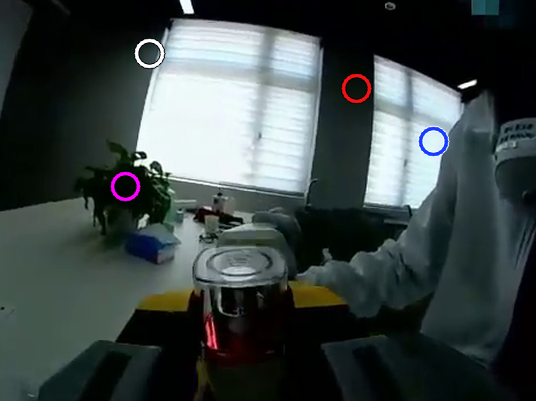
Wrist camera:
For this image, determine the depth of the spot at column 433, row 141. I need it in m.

2.59 meters.

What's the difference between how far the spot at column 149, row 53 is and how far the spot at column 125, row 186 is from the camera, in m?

Estimated 1.24 meters.

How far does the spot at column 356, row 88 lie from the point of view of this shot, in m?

I'd say 2.34 meters.

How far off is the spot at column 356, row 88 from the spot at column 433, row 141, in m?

Close to 1.30 meters.

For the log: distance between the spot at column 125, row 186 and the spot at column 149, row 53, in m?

Approximately 2.08 meters.

